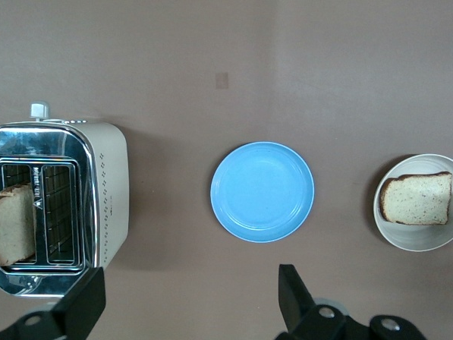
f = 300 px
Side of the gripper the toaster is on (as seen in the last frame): left
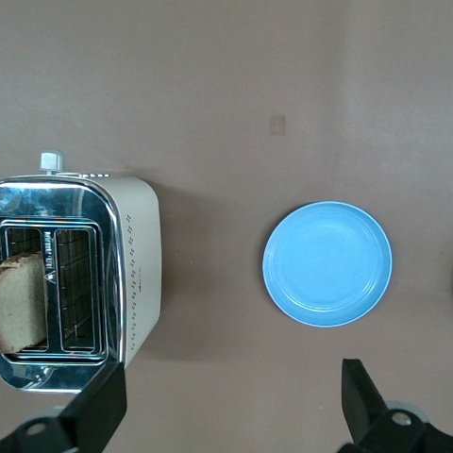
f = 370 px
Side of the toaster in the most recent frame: left.
